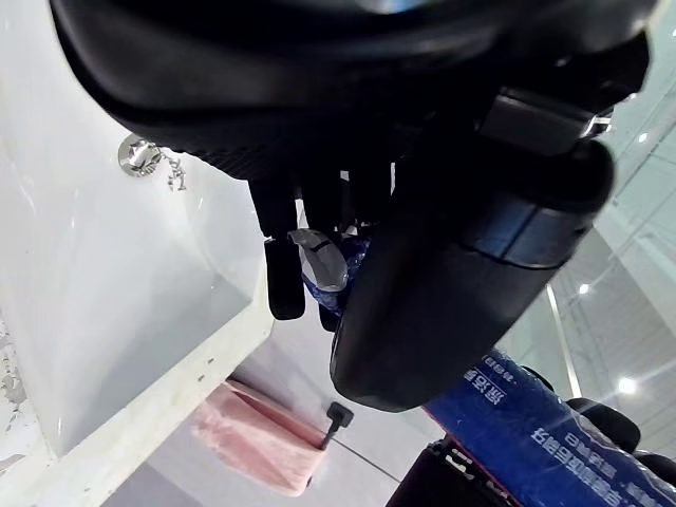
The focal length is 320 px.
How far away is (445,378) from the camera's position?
62mm

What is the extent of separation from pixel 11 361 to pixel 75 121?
0.755 feet

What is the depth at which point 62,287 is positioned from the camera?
351mm

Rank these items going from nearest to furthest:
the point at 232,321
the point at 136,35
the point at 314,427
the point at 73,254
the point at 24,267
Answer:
the point at 136,35 → the point at 24,267 → the point at 73,254 → the point at 232,321 → the point at 314,427

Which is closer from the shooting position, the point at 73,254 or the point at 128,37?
the point at 128,37

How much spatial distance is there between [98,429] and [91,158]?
0.301 metres

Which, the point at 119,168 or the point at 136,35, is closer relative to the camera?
the point at 136,35

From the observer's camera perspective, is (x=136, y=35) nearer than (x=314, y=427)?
Yes

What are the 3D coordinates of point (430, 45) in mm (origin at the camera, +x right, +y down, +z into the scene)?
(10, -28, 40)

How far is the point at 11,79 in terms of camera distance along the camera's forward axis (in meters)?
0.232

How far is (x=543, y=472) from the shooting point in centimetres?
8.1

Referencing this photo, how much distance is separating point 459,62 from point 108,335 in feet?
1.549

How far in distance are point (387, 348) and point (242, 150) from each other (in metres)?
0.049

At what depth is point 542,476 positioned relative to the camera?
8.1 centimetres

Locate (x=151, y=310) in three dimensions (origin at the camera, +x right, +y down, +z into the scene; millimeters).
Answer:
(-272, 57, 431)

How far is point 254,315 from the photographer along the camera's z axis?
1.990ft

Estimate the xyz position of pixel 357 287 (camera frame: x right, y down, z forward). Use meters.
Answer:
(0.001, 0.004, 0.064)

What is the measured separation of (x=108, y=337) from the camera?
15.05 inches

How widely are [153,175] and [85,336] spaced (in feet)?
0.687

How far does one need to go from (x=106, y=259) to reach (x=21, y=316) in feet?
0.364

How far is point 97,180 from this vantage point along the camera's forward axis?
356 millimetres

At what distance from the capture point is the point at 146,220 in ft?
1.424

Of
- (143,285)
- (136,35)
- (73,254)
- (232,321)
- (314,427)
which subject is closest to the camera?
(136,35)
